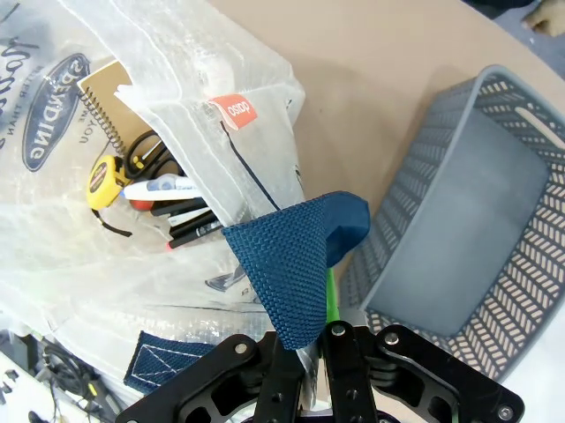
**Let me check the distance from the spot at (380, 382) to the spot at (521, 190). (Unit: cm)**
about 37.6 cm

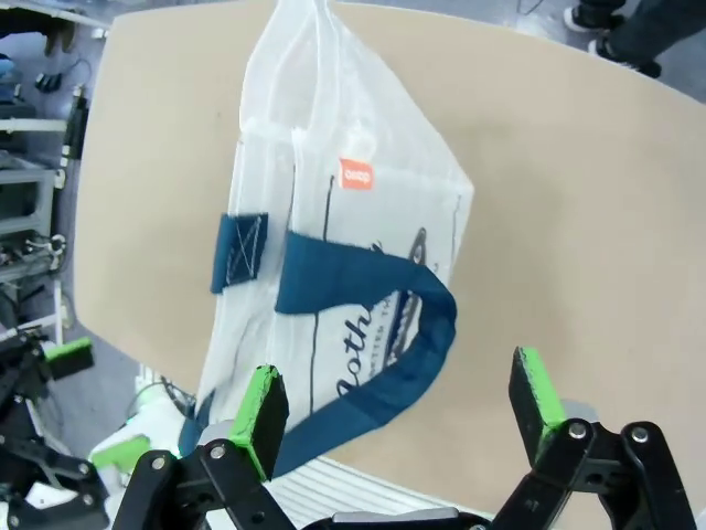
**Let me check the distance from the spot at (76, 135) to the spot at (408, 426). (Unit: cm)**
about 225.1 cm

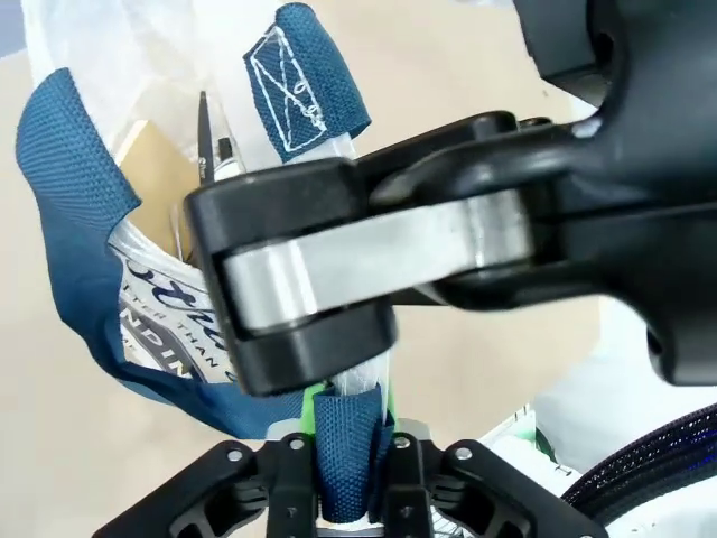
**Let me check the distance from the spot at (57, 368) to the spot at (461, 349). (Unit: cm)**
about 47.3 cm

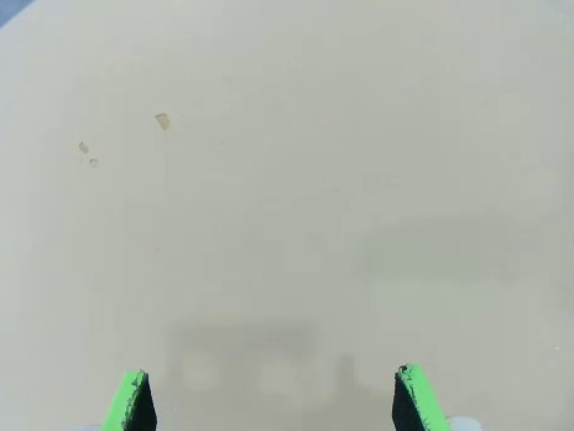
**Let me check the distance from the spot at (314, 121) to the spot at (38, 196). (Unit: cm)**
about 20.9 cm

